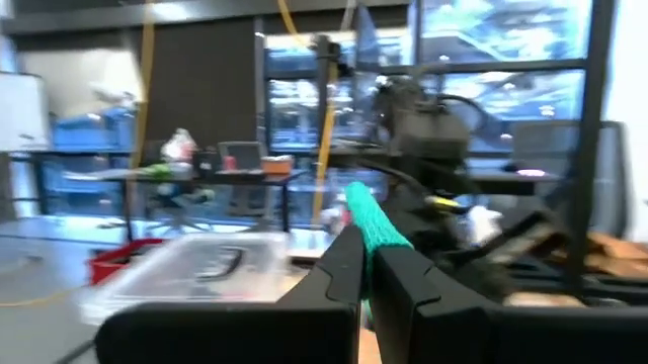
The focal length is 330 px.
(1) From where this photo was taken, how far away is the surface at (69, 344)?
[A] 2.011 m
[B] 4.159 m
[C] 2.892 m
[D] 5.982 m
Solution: [A] 2.011 m
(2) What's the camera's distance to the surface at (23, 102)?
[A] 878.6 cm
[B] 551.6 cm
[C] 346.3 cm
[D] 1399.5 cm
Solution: [C] 346.3 cm
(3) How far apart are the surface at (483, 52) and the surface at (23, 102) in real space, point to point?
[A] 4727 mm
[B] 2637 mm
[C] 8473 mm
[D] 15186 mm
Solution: [A] 4727 mm
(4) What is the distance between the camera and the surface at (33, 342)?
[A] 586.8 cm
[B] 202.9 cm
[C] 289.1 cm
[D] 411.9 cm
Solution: [B] 202.9 cm
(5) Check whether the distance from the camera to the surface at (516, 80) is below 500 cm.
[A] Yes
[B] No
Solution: [A] Yes
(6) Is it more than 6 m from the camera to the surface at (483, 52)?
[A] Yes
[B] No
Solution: [B] No
